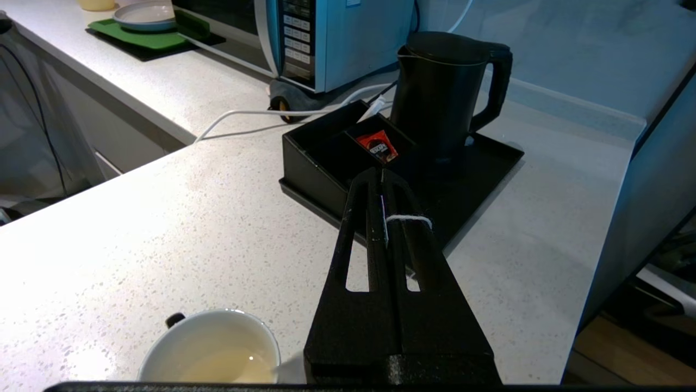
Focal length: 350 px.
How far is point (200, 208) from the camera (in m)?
0.48
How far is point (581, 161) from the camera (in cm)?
63.2
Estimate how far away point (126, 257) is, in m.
0.41
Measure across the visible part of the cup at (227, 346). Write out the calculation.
Actual span ~ 8.4 cm
Edges: (154, 345), (278, 347)
Apparent span = sqrt((278 - 154)**2 + (347 - 345)**2) = 124 px
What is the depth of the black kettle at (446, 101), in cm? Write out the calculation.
Actual span ~ 17.7 cm
Edges: (434, 157), (460, 36)
Apparent span = sqrt((460 - 434)**2 + (157 - 36)**2) = 124 px
Distance = focal length * actual span / apparent span = 350 * 17.7 / 124 = 50.0 cm
